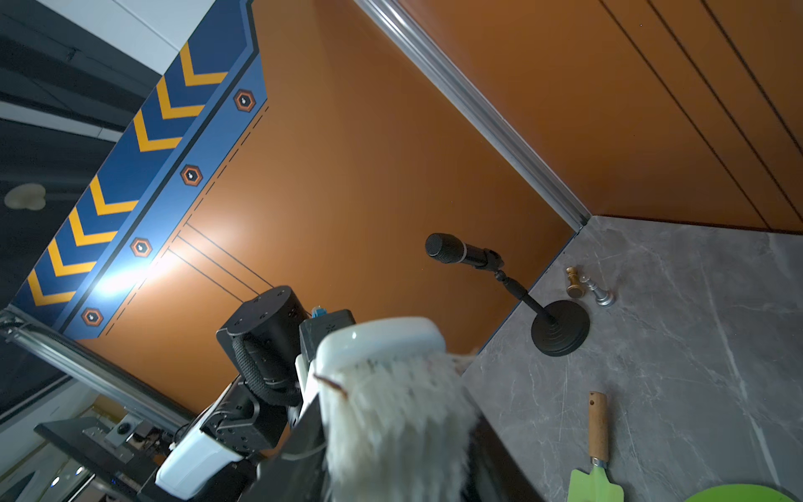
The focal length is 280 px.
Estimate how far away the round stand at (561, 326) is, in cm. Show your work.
True size ≈ 11.2 cm
Edges: (540, 350), (580, 306)
Size in pixels = √((580 - 540)² + (350 - 306)²) = 59 px
Depth = focal length × true size / size in pixels = 280 × 11.2 / 59 = 53.2 cm
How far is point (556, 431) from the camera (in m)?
0.459
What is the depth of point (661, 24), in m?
0.309
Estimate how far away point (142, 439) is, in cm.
68.5
